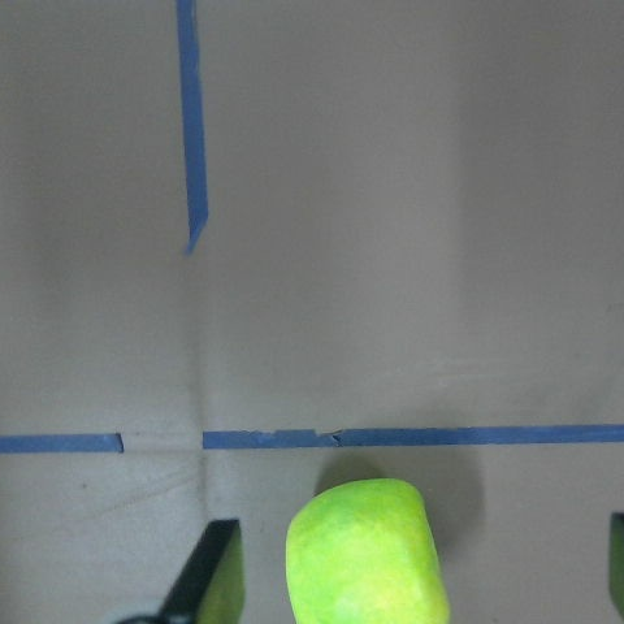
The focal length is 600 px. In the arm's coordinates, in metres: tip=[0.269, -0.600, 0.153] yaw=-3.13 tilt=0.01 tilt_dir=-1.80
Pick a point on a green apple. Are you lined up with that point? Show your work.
Green apple: pixel (362, 564)
Where the gripper would land: (400, 392)
Gap right in the image ≈ -0.020 m
Gap up in the image ≈ -0.062 m
Image right, in the arm's axes = (cos(yaw), sin(yaw)) = (cos(-3.13), sin(-3.13)) = (-1.000, -0.012)
Image up, in the arm's axes = (-sin(yaw), cos(yaw)) = (0.012, -1.000)
Move = gap right × image right + gap up × image up = -0.020 × (-1.000, -0.012) + (-0.062) × (0.012, -1.000) = (0.019, 0.062) m
Goal = tip + move = (0.269, -0.600) + (0.019, 0.062) = (0.288, -0.538) m
Length of the move = √(0.019² + 0.062²) = 0.065 m
Lined up (within 0.02 m)? 0.065 ≥ 0.02, so no
